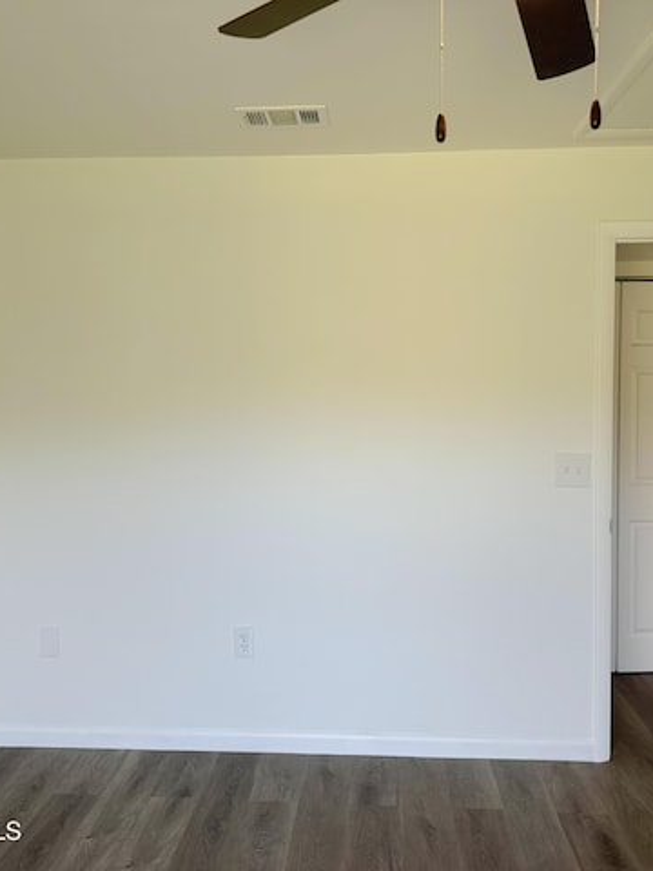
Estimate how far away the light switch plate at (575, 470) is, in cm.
273.8
